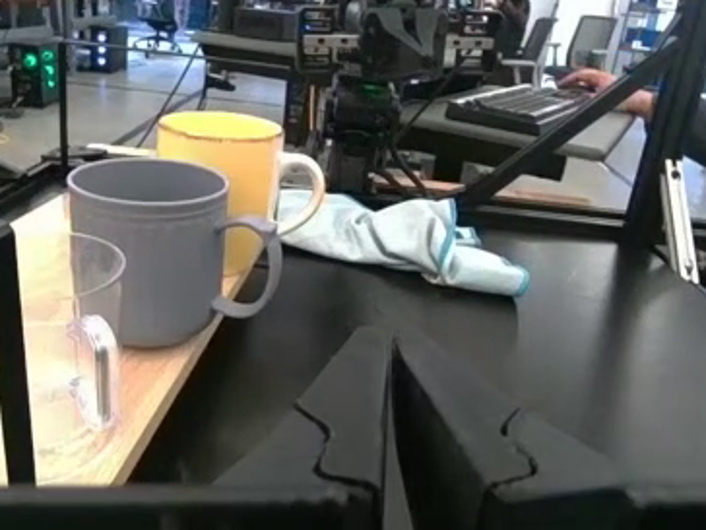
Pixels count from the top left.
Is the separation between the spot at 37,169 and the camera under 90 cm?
yes
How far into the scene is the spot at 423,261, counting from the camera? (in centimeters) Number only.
59.1
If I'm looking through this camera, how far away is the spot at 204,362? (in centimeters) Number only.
42.8
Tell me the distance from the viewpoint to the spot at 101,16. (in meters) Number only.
4.244
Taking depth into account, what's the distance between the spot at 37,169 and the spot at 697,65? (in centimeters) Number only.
76.4
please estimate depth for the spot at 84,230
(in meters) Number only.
0.315
